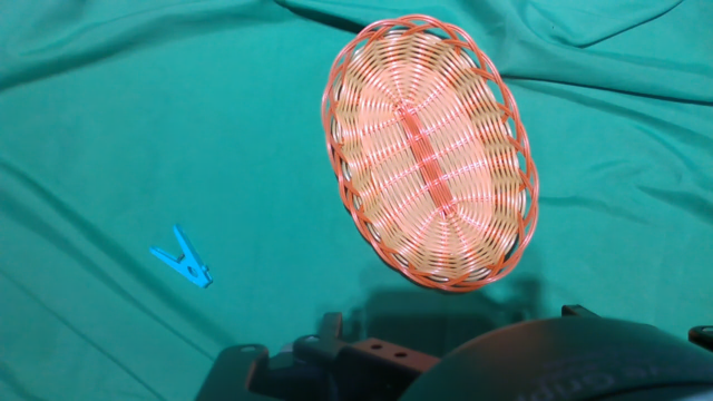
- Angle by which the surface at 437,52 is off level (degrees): 39
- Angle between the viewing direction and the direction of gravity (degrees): 1
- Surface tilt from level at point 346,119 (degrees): 41
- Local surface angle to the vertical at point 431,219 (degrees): 82
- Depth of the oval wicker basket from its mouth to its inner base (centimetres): 3.3
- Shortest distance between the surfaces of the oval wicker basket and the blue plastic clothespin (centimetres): 12.9
